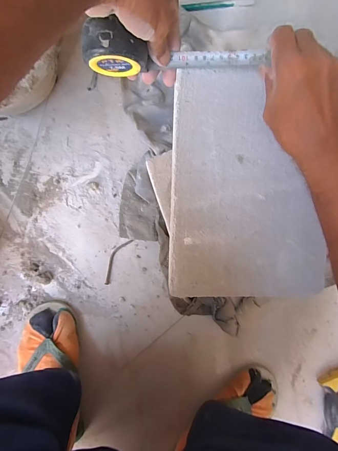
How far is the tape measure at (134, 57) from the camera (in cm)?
32.6
